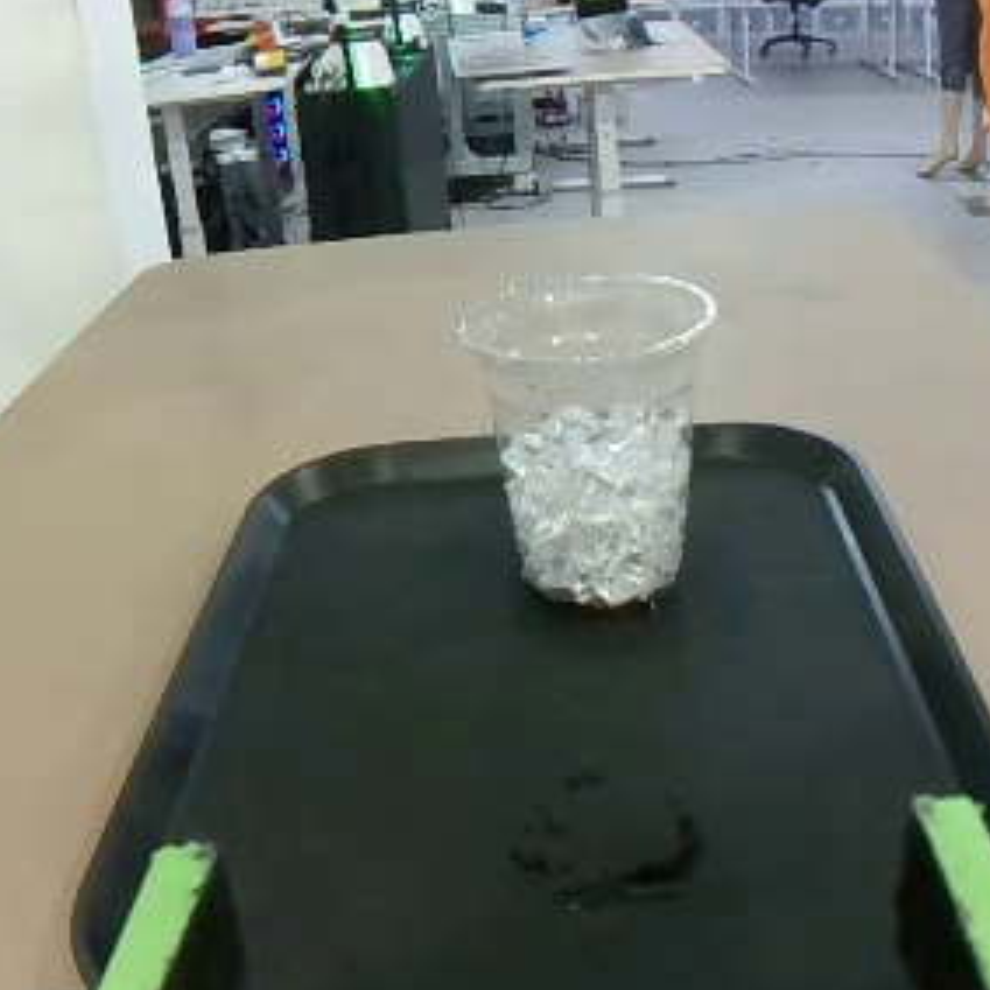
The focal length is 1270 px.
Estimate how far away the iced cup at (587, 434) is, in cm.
44.9
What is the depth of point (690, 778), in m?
0.356
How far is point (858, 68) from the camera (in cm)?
564.3
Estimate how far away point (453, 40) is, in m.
3.595
